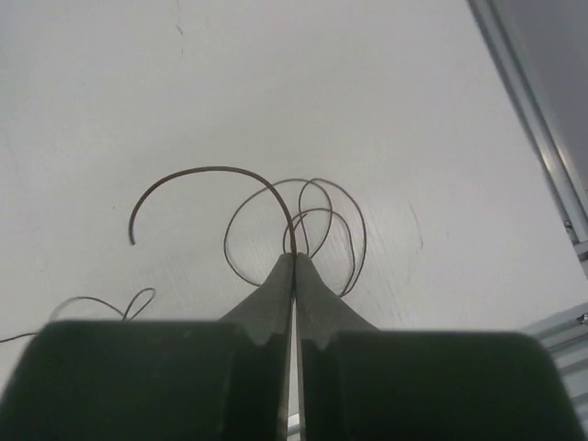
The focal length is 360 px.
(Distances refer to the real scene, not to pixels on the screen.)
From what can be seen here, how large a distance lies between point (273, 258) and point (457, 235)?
0.611ft

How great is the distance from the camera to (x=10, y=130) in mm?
378

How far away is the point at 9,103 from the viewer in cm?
38.0

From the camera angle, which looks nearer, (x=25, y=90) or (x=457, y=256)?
(x=457, y=256)

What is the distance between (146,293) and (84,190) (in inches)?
4.98

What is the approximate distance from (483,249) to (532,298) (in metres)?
0.068

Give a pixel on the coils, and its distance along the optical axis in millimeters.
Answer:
[317, 216], 363 millimeters

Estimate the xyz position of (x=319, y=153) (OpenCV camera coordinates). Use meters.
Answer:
(0.025, -0.073, 0.367)

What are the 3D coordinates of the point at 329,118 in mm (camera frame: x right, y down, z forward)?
(35, -110, 369)

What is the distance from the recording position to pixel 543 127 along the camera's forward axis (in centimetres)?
36.7

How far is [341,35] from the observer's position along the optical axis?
37.5 cm

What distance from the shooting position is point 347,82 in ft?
1.219

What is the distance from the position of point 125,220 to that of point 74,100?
0.466ft

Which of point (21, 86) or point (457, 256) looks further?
point (21, 86)

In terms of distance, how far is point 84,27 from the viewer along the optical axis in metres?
0.384

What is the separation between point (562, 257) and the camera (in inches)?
13.98

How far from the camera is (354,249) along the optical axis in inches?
14.19
